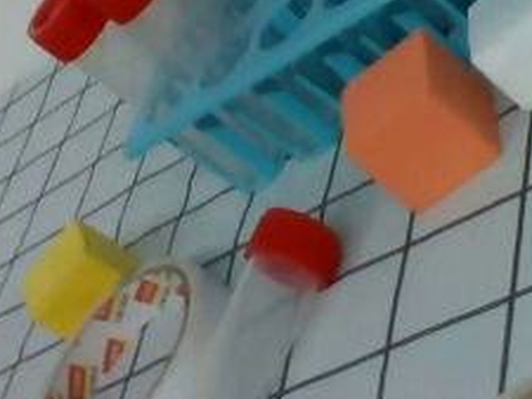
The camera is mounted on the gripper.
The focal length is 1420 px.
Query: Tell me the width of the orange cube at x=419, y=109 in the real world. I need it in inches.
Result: 1.8 inches
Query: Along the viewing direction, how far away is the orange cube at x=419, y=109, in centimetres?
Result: 41.9 centimetres
